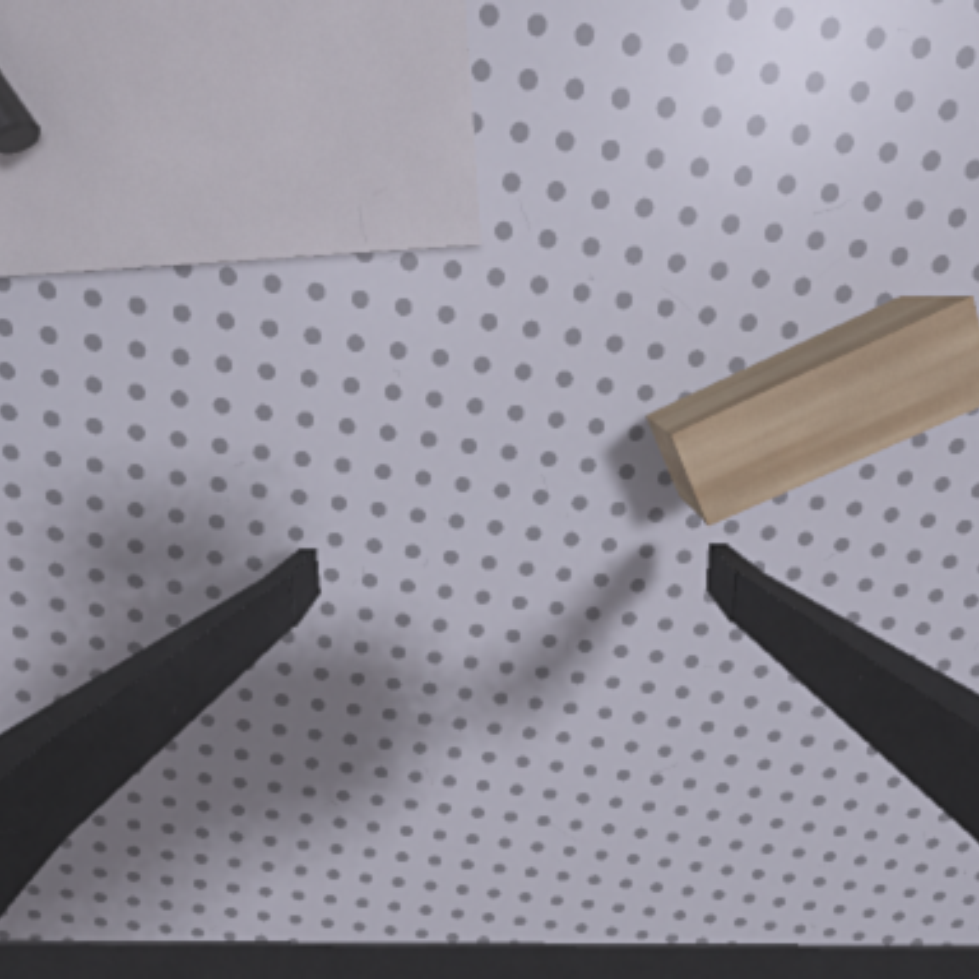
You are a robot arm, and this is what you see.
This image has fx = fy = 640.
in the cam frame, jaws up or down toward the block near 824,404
Up.

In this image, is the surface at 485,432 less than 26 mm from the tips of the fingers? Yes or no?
No.

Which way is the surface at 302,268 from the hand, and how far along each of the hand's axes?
57 mm to the left, then 79 mm up, then 18 mm forward.

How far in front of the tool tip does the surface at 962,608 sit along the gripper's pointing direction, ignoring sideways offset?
31 mm.

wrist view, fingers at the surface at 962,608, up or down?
Down.

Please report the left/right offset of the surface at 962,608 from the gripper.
146 mm to the right.

